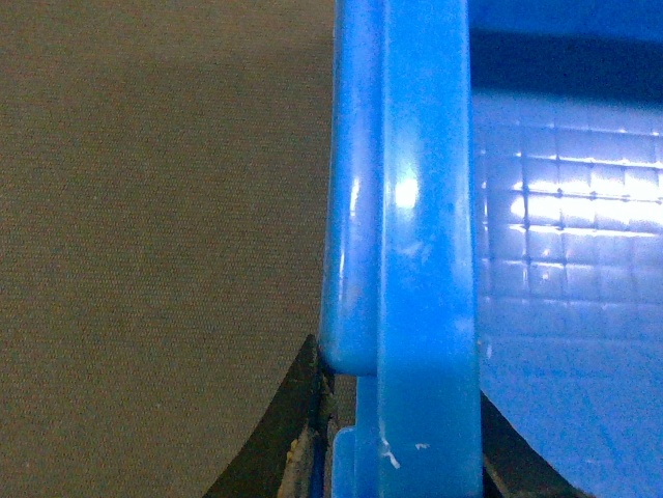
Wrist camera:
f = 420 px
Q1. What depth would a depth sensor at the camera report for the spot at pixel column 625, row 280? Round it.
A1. around 23 cm

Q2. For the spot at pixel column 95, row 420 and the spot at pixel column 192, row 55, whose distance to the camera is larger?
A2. the spot at pixel column 192, row 55

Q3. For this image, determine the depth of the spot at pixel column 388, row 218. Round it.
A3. around 7 cm

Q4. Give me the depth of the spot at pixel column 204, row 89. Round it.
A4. around 25 cm

